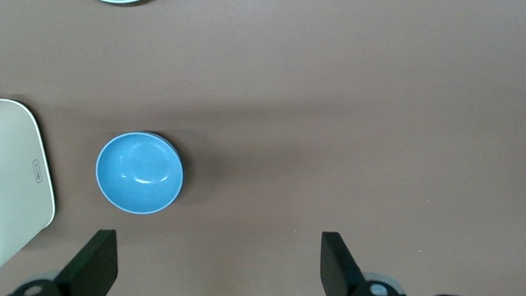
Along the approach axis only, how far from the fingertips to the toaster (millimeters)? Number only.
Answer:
300
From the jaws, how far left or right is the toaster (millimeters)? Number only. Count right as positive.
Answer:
-318
